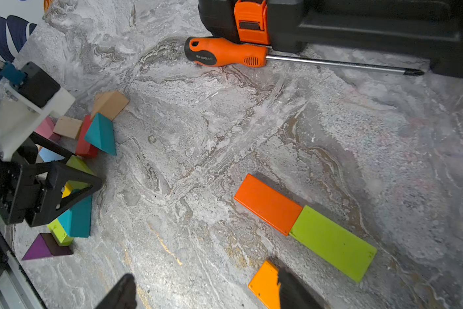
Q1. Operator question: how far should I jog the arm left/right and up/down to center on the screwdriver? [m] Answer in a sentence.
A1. 0.003 m to the right and 0.078 m up should do it.

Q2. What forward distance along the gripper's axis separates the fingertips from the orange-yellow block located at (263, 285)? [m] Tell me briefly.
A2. About 0.068 m along the axis.

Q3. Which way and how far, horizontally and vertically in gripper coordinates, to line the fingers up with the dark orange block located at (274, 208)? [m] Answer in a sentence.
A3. To center the dark orange block located at (274, 208) on the tool axis, the gripper moves 0.061 m to the right and 0.044 m down.

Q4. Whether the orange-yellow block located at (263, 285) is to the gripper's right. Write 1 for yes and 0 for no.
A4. 1

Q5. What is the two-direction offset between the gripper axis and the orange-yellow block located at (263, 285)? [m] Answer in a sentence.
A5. To line the gripper up with the orange-yellow block located at (263, 285) in its own frame, it should move 0.048 m to the right and 0.092 m down.

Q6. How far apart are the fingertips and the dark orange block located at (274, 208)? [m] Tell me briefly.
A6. 0.131 m in a straight line.

